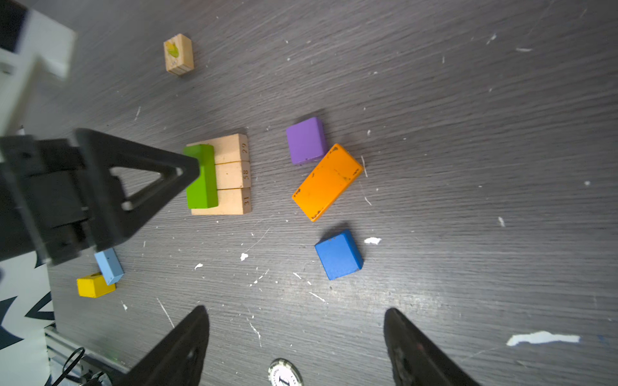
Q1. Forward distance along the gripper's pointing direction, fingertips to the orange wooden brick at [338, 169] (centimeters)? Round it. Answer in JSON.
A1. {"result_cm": 10}

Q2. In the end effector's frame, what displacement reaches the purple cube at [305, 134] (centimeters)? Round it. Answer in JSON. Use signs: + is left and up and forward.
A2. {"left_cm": -1, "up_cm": 5, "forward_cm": 12}

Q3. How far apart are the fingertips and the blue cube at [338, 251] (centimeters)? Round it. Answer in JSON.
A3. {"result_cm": 9}

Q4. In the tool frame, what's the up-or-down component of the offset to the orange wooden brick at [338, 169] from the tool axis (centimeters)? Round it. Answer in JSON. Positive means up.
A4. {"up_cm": 3}

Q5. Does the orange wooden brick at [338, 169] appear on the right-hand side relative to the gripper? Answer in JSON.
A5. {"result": true}

